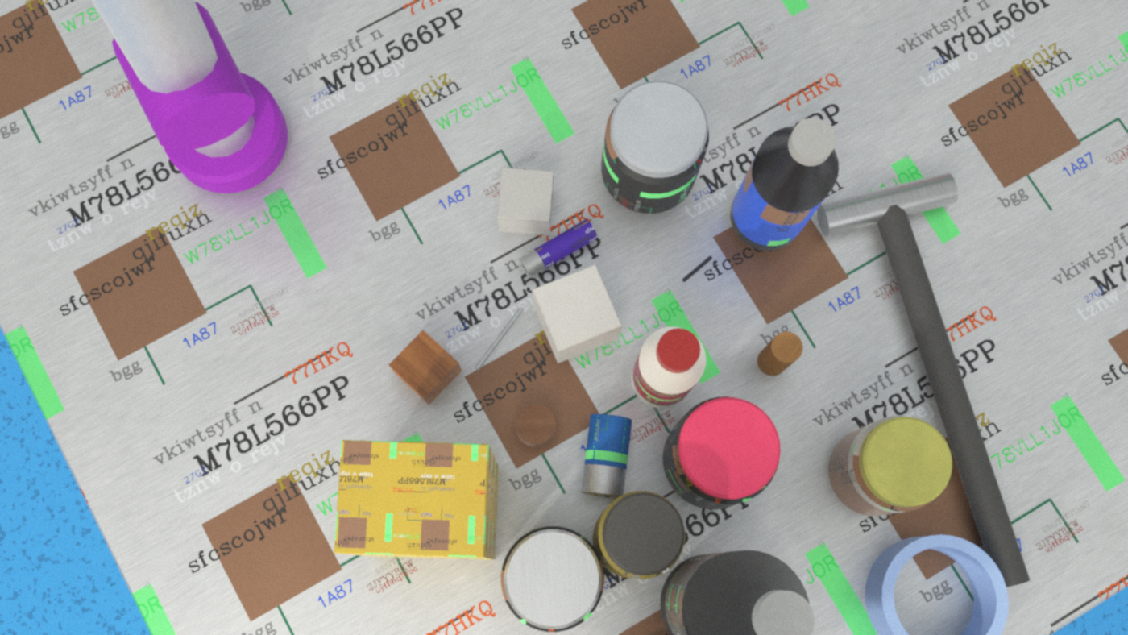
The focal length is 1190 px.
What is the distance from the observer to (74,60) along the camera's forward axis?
39.52 inches

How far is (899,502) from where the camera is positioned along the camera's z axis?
836 mm

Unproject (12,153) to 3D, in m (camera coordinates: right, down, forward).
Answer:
(-0.458, -0.136, 0.986)

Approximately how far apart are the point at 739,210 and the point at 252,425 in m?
0.422

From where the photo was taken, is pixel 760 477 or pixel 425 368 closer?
pixel 760 477

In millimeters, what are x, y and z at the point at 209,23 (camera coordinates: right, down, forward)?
(-257, -213, 861)

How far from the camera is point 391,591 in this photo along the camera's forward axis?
3.007 ft

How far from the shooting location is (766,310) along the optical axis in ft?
3.173

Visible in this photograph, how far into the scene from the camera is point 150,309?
960 millimetres

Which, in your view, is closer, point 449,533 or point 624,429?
point 449,533

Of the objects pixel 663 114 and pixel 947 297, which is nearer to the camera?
pixel 663 114

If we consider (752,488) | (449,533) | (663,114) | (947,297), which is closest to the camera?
(449,533)

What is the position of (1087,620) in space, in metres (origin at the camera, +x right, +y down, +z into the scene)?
(0.807, 0.466, 1.832)

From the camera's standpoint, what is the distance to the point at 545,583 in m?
0.807

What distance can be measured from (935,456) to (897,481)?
0.034 metres

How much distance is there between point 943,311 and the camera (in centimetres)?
96.9

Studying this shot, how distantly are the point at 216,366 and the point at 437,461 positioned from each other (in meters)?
0.274

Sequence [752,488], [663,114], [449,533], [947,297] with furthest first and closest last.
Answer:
[947,297] > [663,114] > [752,488] > [449,533]

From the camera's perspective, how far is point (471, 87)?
1.004 m

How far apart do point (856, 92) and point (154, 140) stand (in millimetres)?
592

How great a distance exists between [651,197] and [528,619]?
33.9 centimetres

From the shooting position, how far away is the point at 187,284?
96.5 cm

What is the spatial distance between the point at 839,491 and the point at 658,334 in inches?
7.70
